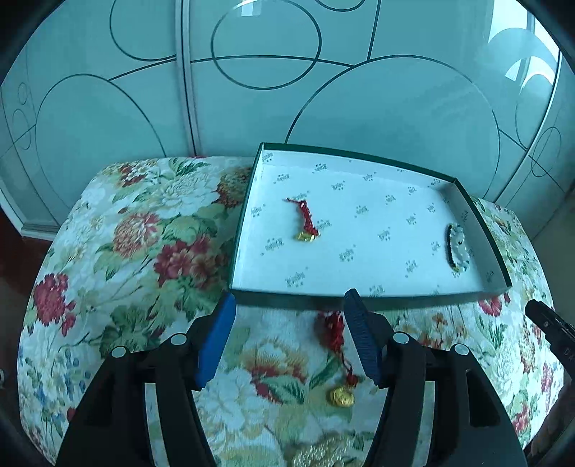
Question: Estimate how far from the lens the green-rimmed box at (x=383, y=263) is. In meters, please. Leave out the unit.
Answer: 0.216

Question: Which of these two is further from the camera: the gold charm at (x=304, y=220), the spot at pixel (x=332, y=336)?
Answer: gold charm at (x=304, y=220)

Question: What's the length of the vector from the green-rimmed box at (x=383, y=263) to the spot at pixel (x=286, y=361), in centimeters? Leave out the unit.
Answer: 13.8

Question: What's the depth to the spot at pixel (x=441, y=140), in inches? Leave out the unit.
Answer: 11.8

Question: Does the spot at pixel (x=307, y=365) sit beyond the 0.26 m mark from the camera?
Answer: no

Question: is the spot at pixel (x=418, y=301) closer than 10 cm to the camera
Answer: no

